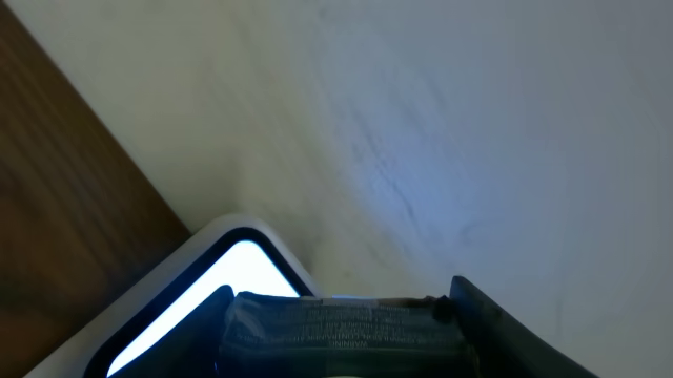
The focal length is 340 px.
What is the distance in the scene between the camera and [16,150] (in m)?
0.17

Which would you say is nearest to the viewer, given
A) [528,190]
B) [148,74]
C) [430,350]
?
[430,350]

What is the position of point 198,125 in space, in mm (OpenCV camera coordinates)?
(-75, -35, 189)

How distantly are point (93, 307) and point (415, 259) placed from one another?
166mm

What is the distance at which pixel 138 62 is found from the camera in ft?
0.60

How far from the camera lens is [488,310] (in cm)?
7.2

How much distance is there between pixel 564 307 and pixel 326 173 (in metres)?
0.14

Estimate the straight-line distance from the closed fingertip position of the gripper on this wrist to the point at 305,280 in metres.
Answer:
0.07

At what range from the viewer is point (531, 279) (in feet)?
0.57

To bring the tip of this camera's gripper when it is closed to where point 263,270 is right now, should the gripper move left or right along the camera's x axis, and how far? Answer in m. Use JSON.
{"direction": "left", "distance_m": 0.031}

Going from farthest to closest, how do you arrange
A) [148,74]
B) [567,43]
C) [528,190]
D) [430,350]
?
[148,74] > [528,190] > [567,43] > [430,350]

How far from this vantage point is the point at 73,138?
196 millimetres

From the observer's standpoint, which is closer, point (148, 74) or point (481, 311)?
point (481, 311)

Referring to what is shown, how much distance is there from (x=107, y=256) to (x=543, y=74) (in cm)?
22.9

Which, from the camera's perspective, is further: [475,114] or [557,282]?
[557,282]

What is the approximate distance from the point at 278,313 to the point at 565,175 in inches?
5.66

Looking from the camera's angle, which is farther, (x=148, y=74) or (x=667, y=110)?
(x=148, y=74)

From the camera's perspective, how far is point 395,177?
0.561 feet

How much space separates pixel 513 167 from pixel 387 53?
0.254ft

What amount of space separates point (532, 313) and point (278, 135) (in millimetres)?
166

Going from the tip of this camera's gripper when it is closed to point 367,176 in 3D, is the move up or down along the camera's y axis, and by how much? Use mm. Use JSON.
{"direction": "up", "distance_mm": 40}

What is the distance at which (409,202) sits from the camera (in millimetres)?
174

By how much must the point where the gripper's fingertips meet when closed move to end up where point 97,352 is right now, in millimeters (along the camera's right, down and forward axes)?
(-71, 15, 6)

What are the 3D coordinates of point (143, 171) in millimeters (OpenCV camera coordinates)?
(-121, -10, 216)

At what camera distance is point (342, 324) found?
0.07 m

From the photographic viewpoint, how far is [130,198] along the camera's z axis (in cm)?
20.8

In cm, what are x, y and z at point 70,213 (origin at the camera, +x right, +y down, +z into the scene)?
(-13.8, 1.4, 17.8)
